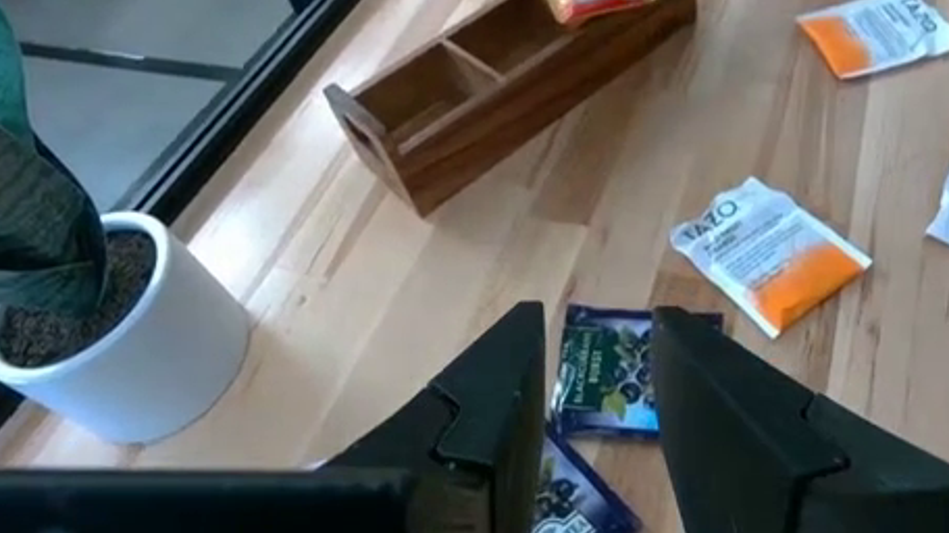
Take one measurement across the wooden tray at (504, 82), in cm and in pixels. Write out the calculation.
Physical span ≈ 8.7 cm
Edge pixels: (482, 13), (559, 120)
Span in pixels = √((559 − 482)² + (120 − 13)²) = 132 px
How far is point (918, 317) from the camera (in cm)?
30.6
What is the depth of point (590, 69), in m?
0.429
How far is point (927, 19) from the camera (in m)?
0.428
